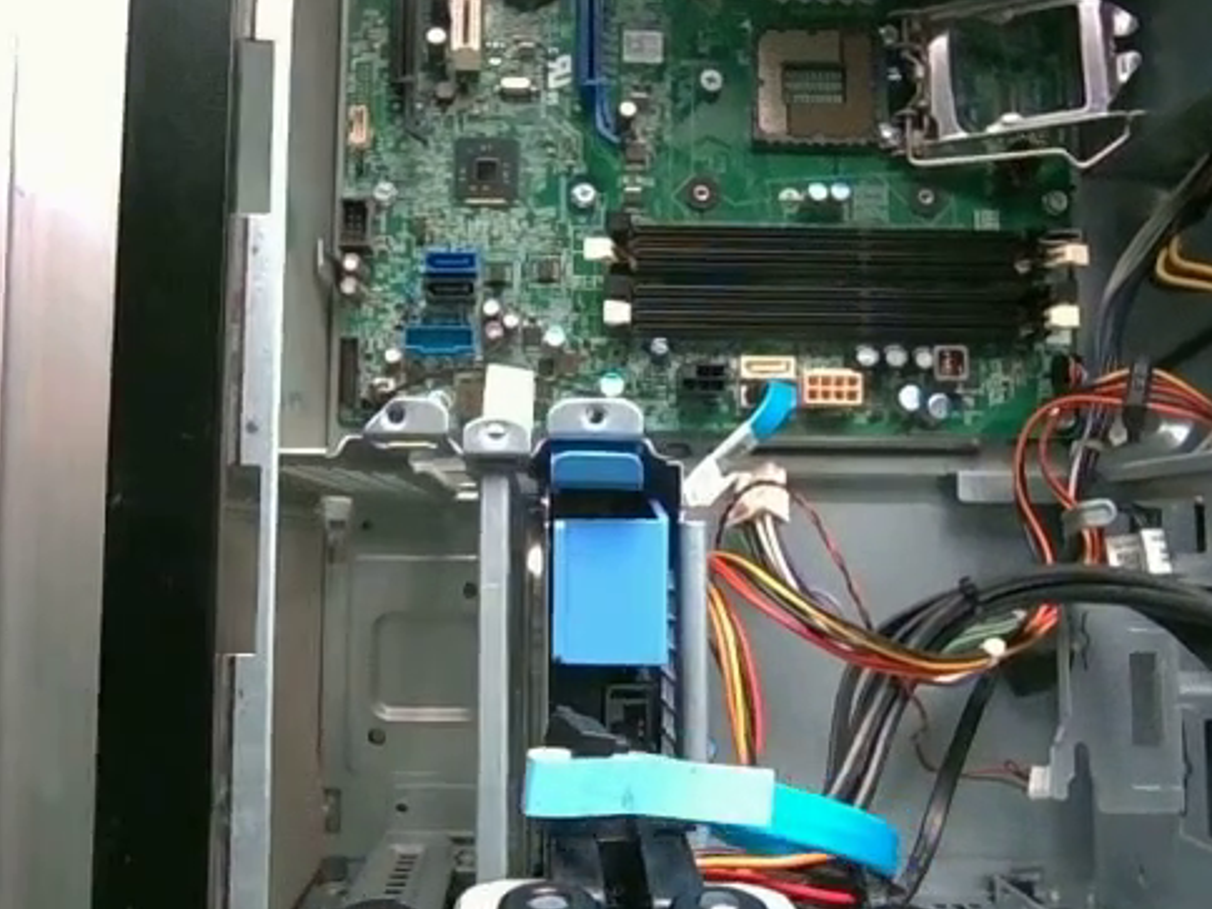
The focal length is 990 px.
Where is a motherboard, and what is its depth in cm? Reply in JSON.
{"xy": [672, 96], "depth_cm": 33.5}
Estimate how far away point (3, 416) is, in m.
0.343
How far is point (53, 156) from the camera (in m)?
0.350
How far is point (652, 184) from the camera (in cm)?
33.2
